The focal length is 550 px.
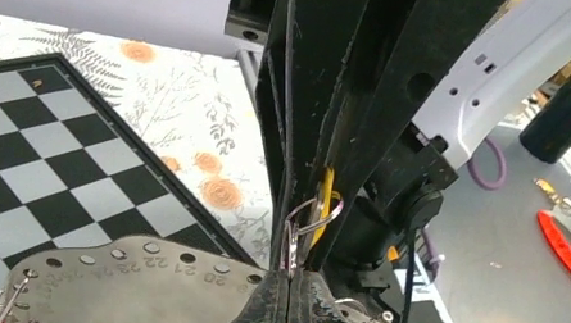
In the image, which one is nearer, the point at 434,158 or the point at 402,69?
the point at 402,69

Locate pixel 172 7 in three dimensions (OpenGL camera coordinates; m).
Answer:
(-0.129, 0.176, -0.658)

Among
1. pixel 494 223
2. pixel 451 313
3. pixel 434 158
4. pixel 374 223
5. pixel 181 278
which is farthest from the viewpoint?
pixel 494 223

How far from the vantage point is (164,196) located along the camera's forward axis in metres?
0.46

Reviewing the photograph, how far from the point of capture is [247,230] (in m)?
0.50

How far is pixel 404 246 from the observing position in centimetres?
56.0

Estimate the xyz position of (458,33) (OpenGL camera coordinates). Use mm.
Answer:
(44, 32, -142)

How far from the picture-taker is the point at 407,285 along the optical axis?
1.615 ft

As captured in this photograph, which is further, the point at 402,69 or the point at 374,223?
the point at 374,223

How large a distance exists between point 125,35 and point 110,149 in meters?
0.23

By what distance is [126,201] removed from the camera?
440mm

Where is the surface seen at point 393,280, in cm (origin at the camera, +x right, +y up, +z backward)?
(10.0, -11.1, -50.3)

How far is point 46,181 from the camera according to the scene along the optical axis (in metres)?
0.43

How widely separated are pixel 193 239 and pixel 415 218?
0.18 meters

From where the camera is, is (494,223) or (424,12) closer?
(424,12)

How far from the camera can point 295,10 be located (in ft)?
0.46

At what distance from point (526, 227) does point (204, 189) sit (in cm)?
41.1

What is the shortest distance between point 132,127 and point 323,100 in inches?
16.27

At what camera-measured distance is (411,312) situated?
1.604 feet

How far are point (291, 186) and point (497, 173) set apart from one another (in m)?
0.64

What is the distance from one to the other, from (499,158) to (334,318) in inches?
28.77

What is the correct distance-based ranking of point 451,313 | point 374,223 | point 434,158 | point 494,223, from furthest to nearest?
point 494,223 > point 451,313 > point 374,223 > point 434,158

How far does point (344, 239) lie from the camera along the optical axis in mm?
483
